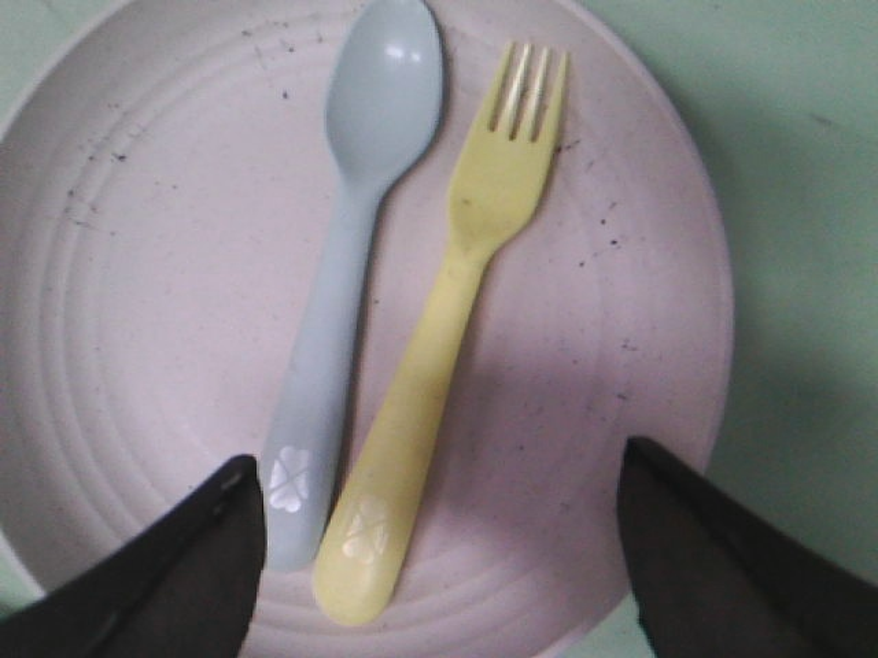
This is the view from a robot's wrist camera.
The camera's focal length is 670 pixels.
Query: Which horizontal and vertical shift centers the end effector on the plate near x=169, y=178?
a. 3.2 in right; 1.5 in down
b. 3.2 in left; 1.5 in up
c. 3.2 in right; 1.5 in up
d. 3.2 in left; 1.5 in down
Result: b
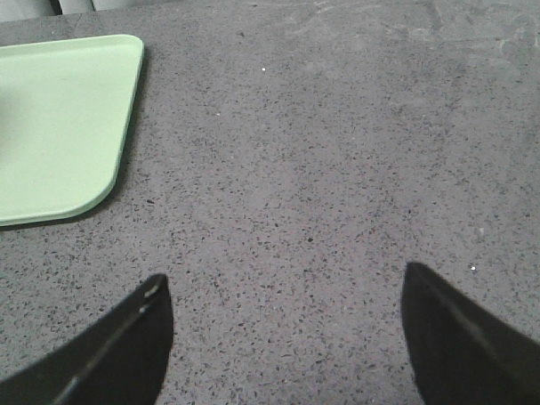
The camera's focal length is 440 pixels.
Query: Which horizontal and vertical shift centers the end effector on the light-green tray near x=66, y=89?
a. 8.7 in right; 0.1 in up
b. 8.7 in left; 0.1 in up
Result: b
